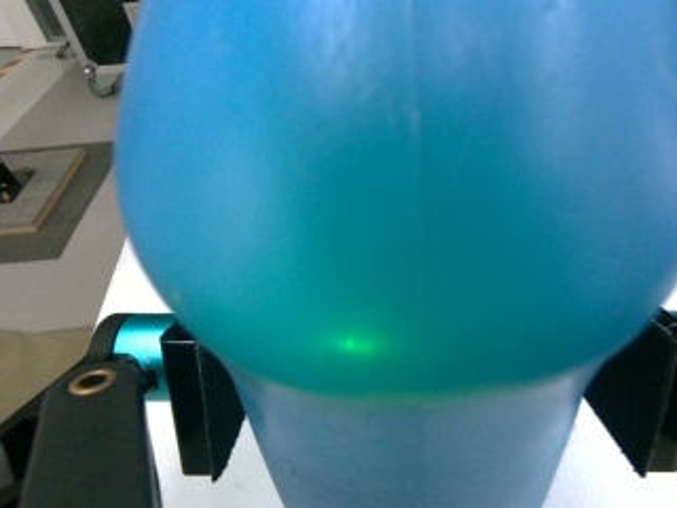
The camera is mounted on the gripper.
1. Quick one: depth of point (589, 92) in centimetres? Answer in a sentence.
Its depth is about 4.1 cm.
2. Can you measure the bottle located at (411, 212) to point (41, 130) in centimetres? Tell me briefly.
approx 224.5 cm
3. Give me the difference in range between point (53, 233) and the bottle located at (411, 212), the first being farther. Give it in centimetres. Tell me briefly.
About 134.9 cm.
